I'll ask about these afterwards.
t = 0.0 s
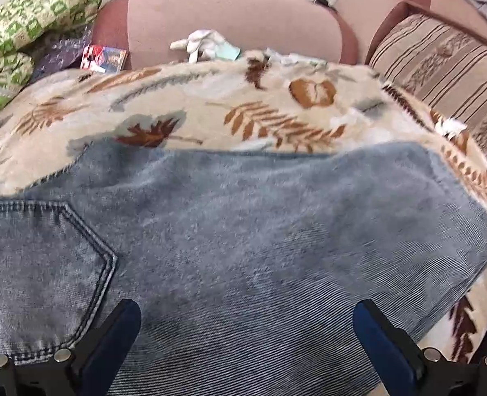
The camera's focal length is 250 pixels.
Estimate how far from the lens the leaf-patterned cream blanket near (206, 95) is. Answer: 356 mm
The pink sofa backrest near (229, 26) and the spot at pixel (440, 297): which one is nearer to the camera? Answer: The spot at pixel (440, 297)
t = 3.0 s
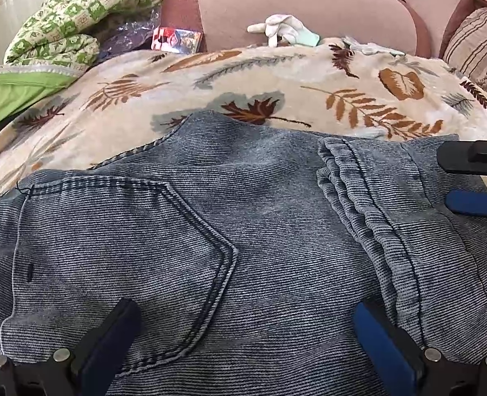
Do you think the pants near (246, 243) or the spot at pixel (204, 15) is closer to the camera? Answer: The pants near (246, 243)
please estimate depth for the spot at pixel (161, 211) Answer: 129 mm
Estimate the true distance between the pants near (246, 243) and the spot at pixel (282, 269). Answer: 22 mm
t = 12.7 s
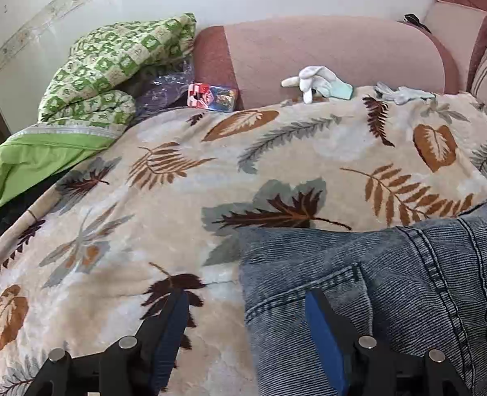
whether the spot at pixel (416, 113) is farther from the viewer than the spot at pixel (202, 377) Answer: Yep
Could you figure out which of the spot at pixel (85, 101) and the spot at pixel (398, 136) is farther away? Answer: The spot at pixel (85, 101)
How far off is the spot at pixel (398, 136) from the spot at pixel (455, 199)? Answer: 161 mm
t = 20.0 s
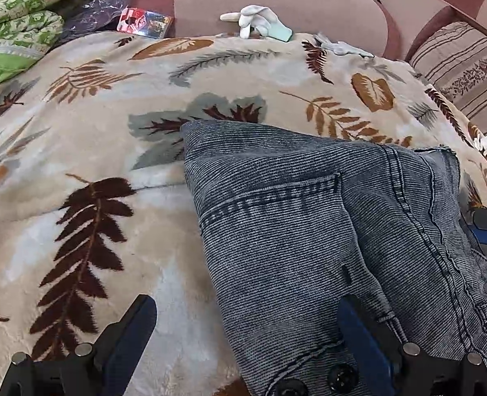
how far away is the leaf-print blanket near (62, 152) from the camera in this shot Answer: 190 mm
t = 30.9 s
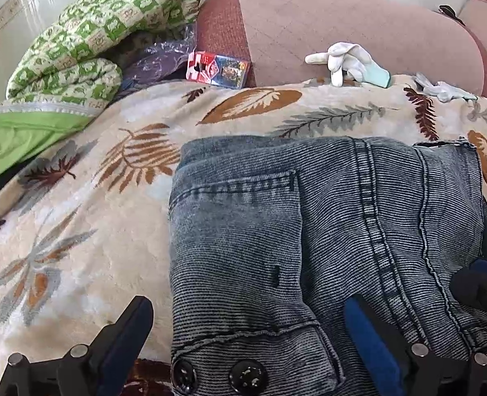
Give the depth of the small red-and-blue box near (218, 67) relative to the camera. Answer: 422 mm
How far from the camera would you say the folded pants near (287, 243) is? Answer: 121 mm
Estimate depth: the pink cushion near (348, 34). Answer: 384 mm
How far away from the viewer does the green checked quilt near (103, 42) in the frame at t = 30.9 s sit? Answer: 349 mm
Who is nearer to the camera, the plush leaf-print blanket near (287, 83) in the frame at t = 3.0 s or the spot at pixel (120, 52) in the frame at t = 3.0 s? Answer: The plush leaf-print blanket near (287, 83) in the frame at t = 3.0 s
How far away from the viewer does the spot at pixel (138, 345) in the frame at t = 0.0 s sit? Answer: 95 mm
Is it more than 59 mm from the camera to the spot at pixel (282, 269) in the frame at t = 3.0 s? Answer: Yep
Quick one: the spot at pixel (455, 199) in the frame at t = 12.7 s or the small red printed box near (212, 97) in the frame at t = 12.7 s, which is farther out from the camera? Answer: The small red printed box near (212, 97) in the frame at t = 12.7 s
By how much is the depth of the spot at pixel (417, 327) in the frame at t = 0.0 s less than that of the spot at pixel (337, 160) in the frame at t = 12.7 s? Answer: 213 mm
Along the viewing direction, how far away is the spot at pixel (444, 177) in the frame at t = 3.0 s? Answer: 135 mm
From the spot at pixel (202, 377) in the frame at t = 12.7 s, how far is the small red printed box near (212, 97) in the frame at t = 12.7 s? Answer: 548 mm
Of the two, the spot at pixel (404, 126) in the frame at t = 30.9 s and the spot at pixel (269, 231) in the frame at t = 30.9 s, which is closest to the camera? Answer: The spot at pixel (269, 231) in the frame at t = 30.9 s
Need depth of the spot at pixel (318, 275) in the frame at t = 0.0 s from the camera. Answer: 129 mm
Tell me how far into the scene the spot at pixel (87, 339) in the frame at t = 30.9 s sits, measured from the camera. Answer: 126 mm
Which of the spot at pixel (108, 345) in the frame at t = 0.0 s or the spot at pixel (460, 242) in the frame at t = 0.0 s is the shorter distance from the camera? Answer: The spot at pixel (108, 345) in the frame at t = 0.0 s
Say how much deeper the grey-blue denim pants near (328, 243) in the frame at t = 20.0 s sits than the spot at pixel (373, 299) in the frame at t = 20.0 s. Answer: 23 mm
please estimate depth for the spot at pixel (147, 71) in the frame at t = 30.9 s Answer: 439 mm
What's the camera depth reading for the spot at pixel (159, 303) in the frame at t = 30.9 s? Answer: 147 mm
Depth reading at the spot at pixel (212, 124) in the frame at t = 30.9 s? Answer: 323 mm
